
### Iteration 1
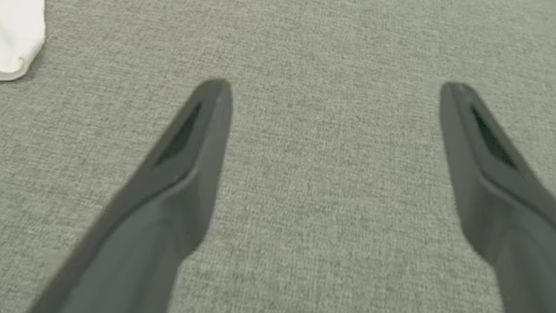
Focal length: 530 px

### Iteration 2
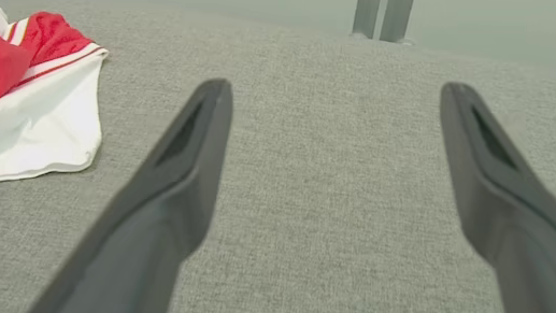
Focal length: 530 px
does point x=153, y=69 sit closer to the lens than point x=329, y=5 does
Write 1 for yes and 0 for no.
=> 1
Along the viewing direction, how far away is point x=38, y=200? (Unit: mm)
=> Around 271 mm.
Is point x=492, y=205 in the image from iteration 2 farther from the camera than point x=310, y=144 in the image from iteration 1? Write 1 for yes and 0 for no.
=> 0
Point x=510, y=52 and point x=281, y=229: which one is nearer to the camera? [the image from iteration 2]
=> Point x=281, y=229.
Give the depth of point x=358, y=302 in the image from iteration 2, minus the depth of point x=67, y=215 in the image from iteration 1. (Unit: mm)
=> 45 mm.
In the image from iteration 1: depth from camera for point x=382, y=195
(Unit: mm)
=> Around 210 mm.
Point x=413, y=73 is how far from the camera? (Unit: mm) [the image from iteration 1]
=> Around 262 mm.
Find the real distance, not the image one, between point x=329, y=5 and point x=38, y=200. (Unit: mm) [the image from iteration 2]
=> Around 554 mm.
